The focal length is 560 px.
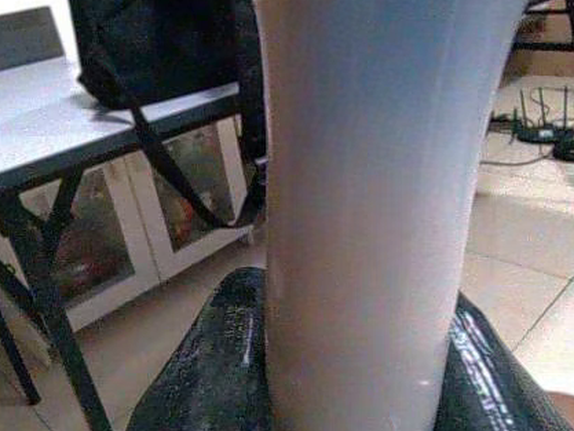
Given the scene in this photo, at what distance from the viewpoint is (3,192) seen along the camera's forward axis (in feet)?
1.702

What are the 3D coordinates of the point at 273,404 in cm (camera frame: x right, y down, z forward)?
(-0.2, 2.2, 6.6)

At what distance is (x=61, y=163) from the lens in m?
0.534

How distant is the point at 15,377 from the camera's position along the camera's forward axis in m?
1.157

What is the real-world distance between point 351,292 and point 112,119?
22.97 inches

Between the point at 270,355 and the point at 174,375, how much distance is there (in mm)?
11

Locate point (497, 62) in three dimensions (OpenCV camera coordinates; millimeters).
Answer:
(22, -16, 59)

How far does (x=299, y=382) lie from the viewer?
0.062 metres

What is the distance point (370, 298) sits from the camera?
5.6 cm

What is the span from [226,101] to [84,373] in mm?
355

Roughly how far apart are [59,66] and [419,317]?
3.231ft

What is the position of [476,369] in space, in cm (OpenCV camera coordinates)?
(2.1, 1.7, 6.2)

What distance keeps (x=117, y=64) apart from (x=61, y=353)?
0.324 meters

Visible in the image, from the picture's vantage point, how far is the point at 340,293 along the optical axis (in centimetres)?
5.6

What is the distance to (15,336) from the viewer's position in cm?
115.8

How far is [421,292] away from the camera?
57 millimetres

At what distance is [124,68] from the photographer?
603 mm
